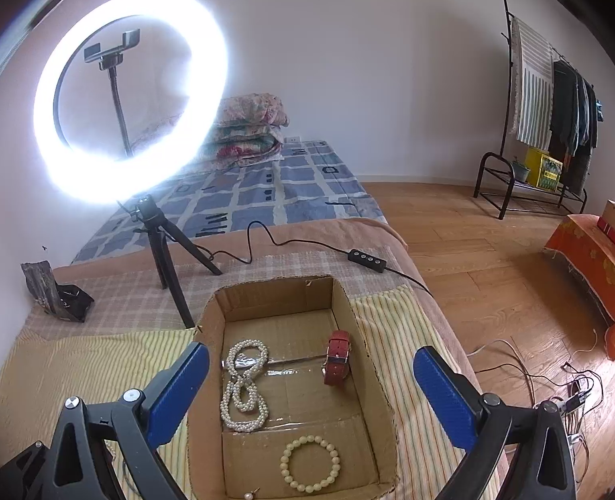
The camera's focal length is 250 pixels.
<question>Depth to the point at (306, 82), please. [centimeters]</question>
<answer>Around 123.8 centimeters.</answer>
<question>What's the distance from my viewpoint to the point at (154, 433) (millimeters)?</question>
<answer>Around 49 millimeters.</answer>
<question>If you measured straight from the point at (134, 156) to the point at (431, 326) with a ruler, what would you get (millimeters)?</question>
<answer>Around 440 millimeters.</answer>
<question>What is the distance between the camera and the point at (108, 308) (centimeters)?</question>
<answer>Around 35.9 centimeters.</answer>
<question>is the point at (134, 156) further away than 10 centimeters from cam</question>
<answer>Yep.</answer>
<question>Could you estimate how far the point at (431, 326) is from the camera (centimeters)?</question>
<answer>Around 30.0 centimeters.</answer>
